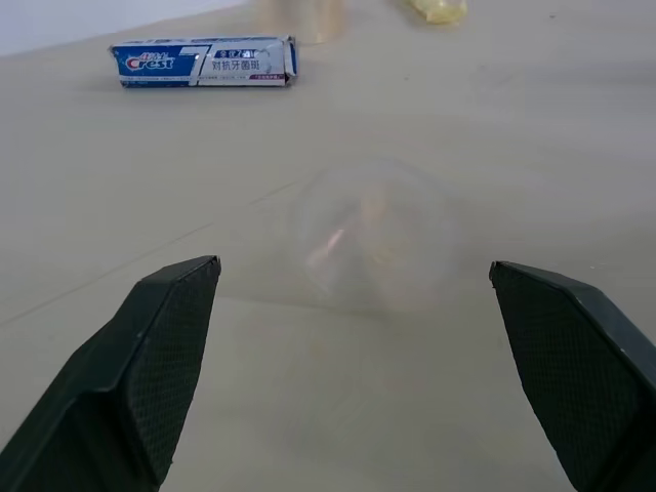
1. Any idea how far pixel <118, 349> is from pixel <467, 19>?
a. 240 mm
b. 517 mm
b
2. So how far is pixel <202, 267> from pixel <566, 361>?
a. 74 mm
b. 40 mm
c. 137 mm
a
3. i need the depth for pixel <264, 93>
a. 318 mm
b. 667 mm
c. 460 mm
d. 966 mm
a
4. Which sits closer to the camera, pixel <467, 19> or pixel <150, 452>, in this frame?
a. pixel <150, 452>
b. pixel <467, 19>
a
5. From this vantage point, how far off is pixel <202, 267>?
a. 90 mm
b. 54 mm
a
